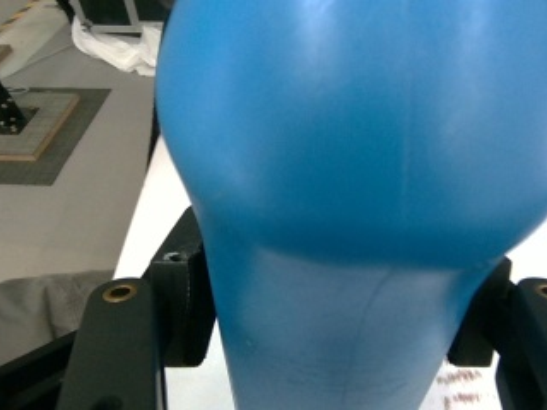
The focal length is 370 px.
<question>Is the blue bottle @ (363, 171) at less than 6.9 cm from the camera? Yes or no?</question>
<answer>yes</answer>
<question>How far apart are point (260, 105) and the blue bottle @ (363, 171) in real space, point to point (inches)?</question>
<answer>0.5 in</answer>
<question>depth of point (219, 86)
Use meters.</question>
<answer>0.044 m</answer>
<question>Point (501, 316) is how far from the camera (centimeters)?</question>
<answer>7.3 cm</answer>
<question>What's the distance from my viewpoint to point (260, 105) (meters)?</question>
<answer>0.042 m</answer>
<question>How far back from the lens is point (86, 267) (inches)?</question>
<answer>42.4 in</answer>
